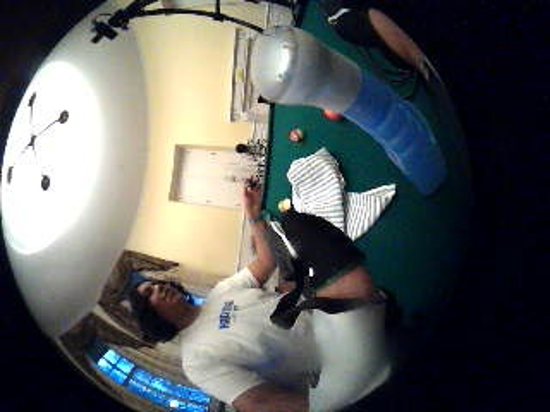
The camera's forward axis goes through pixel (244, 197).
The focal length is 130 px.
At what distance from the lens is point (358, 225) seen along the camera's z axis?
7.52 inches

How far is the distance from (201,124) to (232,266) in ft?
11.519

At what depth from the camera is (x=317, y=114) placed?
37.8 cm

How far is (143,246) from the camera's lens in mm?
2630

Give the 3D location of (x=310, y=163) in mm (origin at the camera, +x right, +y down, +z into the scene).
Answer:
(155, -78, 287)

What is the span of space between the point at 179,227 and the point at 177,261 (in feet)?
2.612

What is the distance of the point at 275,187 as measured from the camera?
0.920 m

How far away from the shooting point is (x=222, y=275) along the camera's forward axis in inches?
102.15

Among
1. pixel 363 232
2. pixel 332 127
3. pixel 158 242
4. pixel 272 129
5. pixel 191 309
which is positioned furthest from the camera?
pixel 158 242

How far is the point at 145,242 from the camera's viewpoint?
266.5 centimetres

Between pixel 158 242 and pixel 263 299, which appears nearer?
pixel 263 299

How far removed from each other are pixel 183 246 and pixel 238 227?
4.414 ft

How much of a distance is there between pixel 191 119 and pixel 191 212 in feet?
7.852

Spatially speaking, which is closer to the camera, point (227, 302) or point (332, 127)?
point (332, 127)

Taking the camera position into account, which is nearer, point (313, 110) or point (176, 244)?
point (313, 110)

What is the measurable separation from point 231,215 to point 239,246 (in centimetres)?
74.7

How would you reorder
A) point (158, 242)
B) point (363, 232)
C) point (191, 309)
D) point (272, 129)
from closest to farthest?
point (363, 232) < point (191, 309) < point (272, 129) < point (158, 242)

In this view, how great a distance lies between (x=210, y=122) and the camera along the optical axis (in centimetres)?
303.8

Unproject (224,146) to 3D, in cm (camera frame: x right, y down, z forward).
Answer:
(-47.8, -123.8, 312.3)

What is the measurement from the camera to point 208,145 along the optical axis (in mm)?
3130

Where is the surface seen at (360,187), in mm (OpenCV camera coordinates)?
(226, -18, 206)

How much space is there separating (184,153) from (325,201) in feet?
12.677

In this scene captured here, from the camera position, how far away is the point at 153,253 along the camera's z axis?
2.599 m
